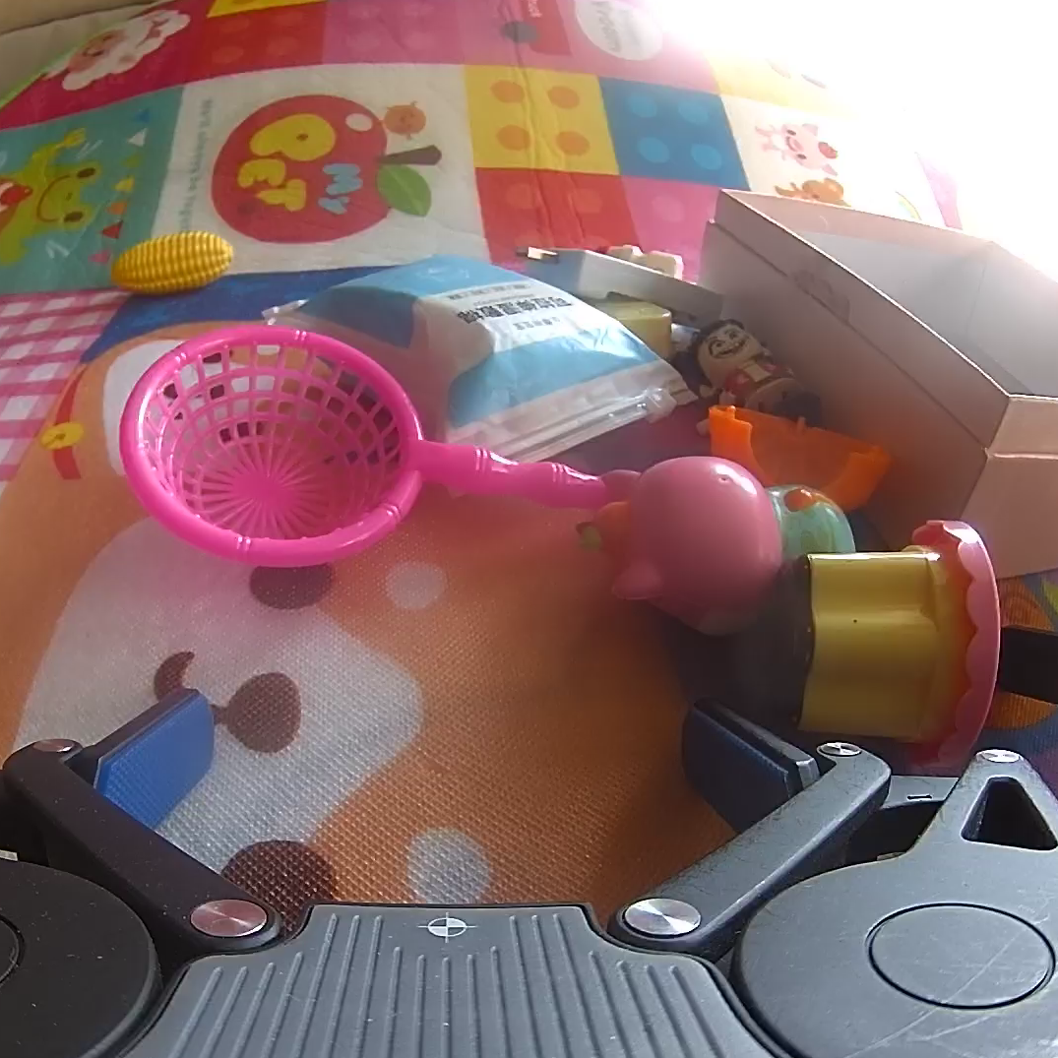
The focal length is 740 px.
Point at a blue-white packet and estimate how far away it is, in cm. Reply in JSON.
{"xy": [520, 349], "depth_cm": 22.1}
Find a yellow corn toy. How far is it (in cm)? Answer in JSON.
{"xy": [172, 264], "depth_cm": 35.1}
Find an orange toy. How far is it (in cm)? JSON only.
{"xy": [796, 458], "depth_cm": 20.3}
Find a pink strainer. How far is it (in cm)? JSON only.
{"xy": [269, 446], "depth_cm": 21.7}
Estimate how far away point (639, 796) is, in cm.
14.9
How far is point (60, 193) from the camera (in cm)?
41.4
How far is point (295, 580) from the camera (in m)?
0.199
